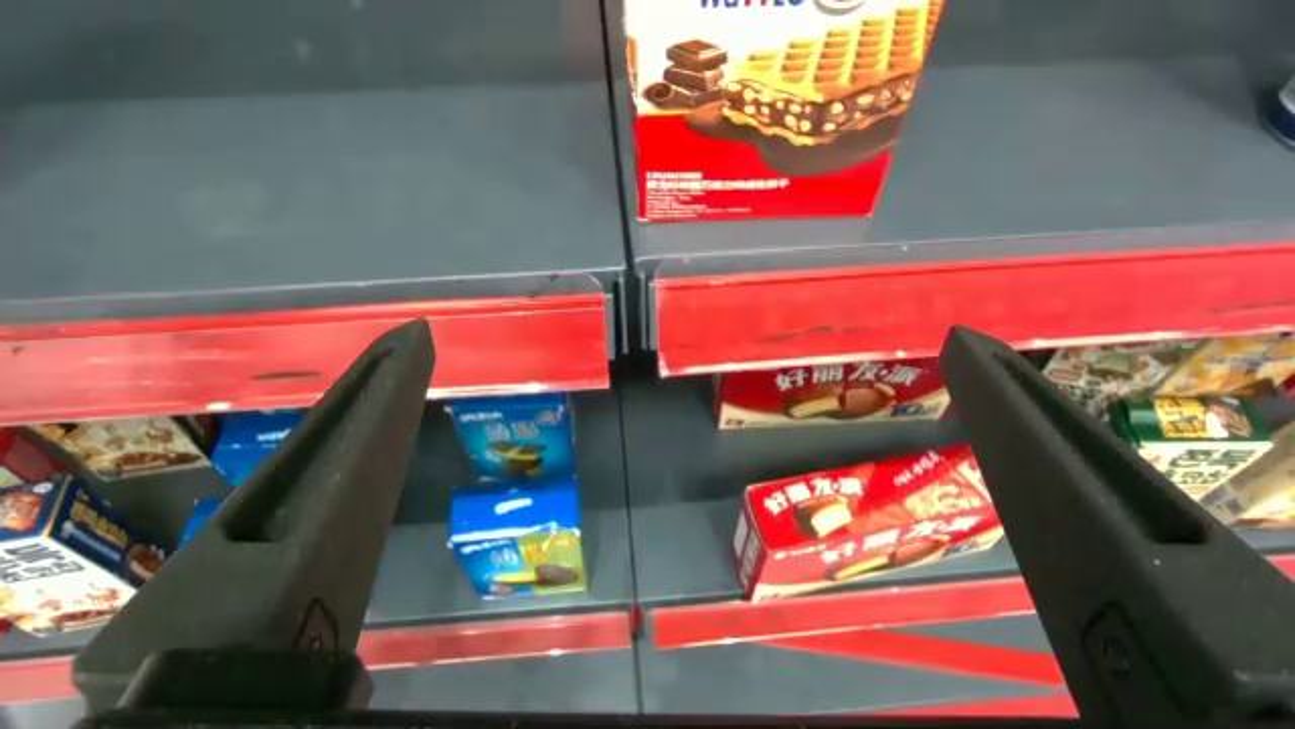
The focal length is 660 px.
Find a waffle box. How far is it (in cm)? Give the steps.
Pixel: (771, 79)
Opposite edges: (634, 110), (907, 110)
Apparent span = 907 - 634 = 273 px
True span: about 9.3 cm
Distance = focal length * true span / apparent span = 660 * 9.3 / 273 = 22.5 cm
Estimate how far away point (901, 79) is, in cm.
21.5
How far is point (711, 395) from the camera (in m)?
0.691
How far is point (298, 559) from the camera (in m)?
0.073
